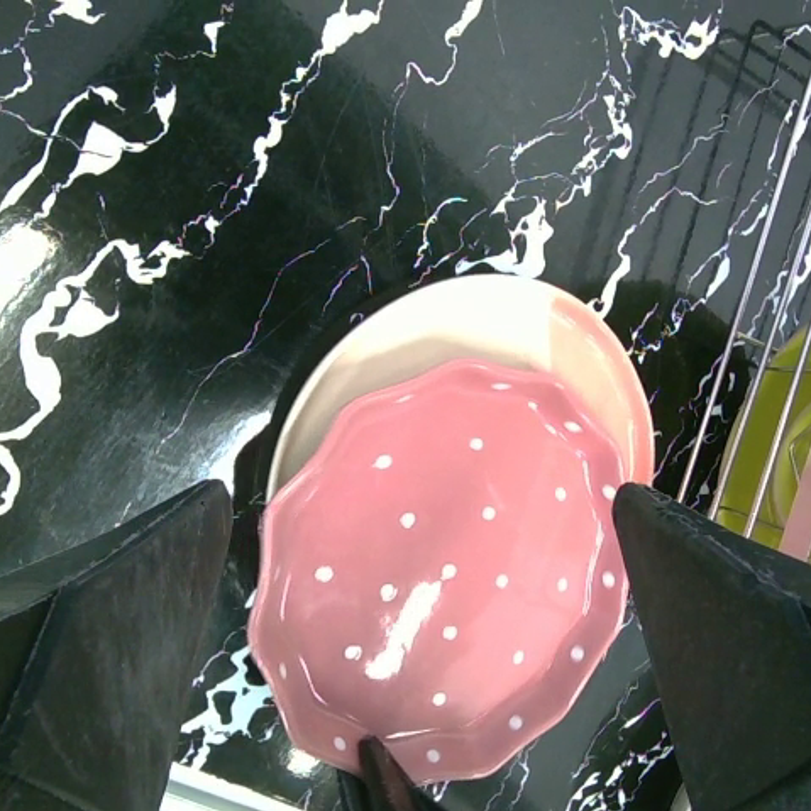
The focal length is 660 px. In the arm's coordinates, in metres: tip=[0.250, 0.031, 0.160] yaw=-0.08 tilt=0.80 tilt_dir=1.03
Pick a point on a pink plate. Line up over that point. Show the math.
Pink plate: at (439, 608)
Going straight down, the gripper lands at: (294, 410)
Error right in the image ≈ 0.064 m
Error up in the image ≈ -0.096 m
Image right, in the arm's axes = (cos(yaw), sin(yaw)) = (cos(-0.08), sin(-0.08)) = (0.997, -0.080)
Image up, in the arm's axes = (-sin(yaw), cos(yaw)) = (0.080, 0.997)
Move = error right × image right + error up × image up = 0.064 × (0.997, -0.080) + (-0.096) × (0.080, 0.997) = (0.056, -0.101) m
Goal = tip + move = (0.250, 0.031) + (0.056, -0.101) = (0.306, -0.070) m
Distance to move = √(0.056² + (-0.101)²) = 0.115 m
Lined up to begin with (within 0.02 m)? 0.115 ≥ 0.02, so no
